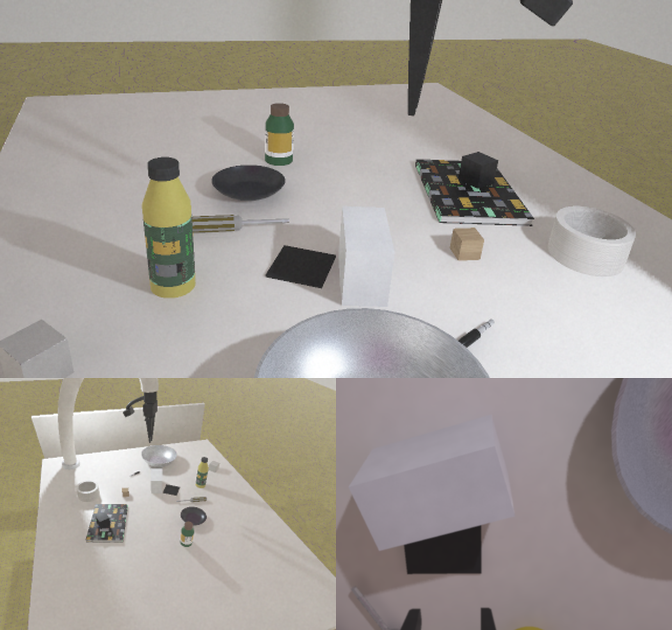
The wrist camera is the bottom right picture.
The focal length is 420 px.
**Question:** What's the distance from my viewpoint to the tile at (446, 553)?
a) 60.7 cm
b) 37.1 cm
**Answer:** b

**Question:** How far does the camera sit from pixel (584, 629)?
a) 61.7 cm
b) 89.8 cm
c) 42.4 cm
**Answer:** c

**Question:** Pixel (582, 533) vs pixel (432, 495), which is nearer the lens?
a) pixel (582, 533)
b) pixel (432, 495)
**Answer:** b

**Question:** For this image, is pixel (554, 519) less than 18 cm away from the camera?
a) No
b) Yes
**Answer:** a

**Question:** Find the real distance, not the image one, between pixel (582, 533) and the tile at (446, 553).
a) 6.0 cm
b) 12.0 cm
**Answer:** b

